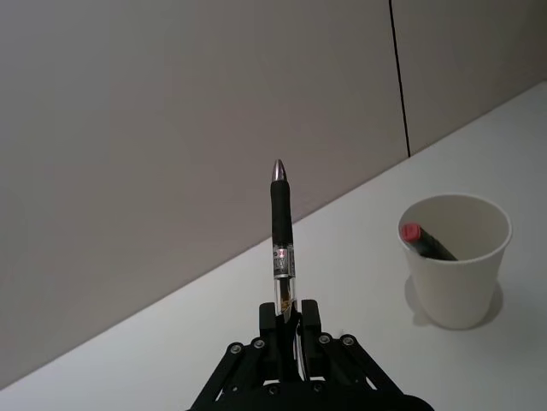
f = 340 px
The spot at pixel [304, 126] has a depth from the camera of 48.0 centimetres.
Seen from the camera, the spot at pixel [185, 313] lies at a depth of 44.7 centimetres.
A string stretched from the spot at pixel [320, 25] to the spot at pixel [185, 313] would measure 41.5 centimetres.
The spot at pixel [320, 25] sits 42.7 centimetres from the camera.
Looking through the camera, the spot at pixel [385, 116] is about 52.7 centimetres away.
The distance from the camera to the spot at pixel [97, 299] is 45.6 centimetres.
The actual distance between the spot at pixel [385, 116] and the spot at pixel [38, 366] is close to 61.5 centimetres.
Between the spot at pixel [38, 366] and the spot at pixel [433, 230], the object deeper in the scene is the spot at pixel [38, 366].
